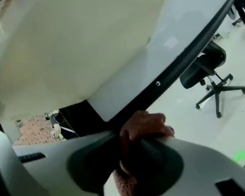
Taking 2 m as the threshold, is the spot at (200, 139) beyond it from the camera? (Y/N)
N
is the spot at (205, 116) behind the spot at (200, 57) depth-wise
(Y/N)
Y
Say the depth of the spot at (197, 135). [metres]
1.124 m
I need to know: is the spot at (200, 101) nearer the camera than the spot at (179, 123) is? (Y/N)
Y
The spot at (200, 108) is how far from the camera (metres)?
1.129 m
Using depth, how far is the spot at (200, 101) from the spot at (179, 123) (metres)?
0.497 m
